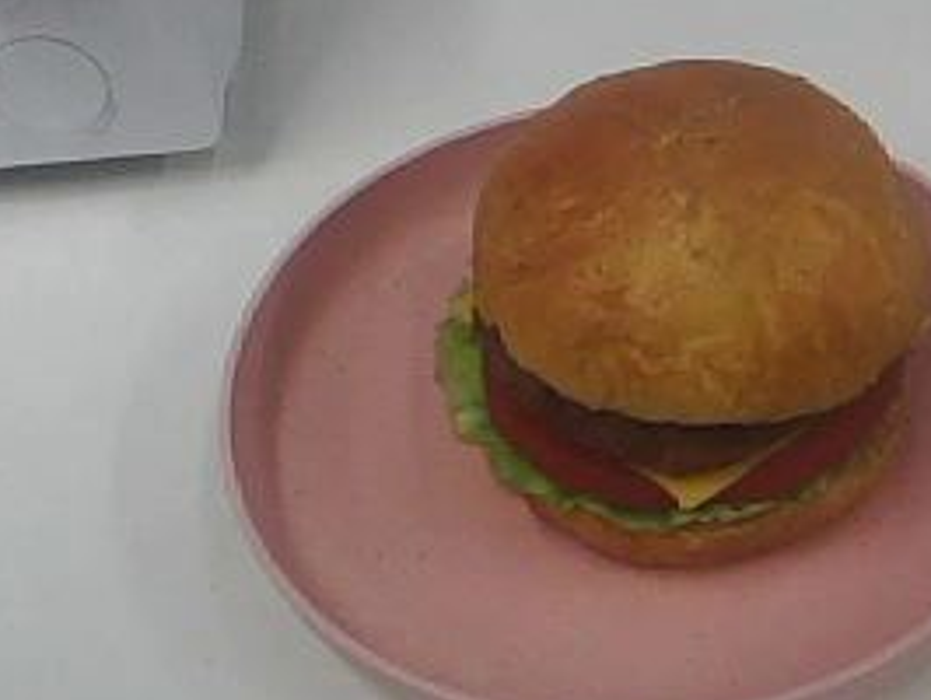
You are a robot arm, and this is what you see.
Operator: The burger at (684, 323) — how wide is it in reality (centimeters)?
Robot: Somewhere near 10 cm.
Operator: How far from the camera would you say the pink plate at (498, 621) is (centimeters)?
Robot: It's about 42 cm away.
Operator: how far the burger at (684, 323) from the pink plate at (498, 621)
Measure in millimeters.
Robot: Around 94 mm, point to point.
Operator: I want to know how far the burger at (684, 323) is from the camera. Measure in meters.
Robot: Roughly 0.37 m from the viewpoint.
